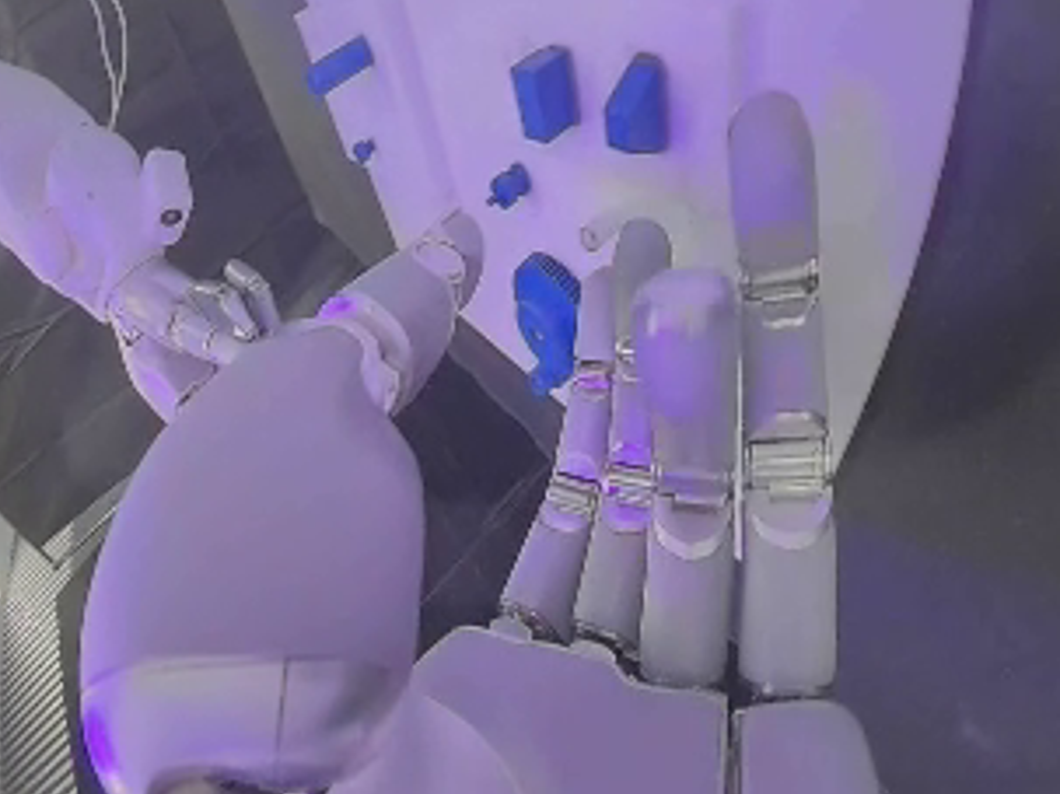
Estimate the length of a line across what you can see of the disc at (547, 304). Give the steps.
Physical size ≈ 6.2 cm
Endpoints: (547, 257), (547, 390)
Size in the image = 390 − 257 = 133 px
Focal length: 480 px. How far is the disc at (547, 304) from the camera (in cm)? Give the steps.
Depth = focal length × physical size / size in the image = 480 × 6.2 / 133 = 22.4 cm
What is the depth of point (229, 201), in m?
1.006
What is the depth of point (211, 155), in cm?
94.1
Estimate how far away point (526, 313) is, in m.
0.232
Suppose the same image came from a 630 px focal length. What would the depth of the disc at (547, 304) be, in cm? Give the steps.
Depth = focal length × physical size / size in the image = 630 × 6.2 / 133 = 29.4 cm
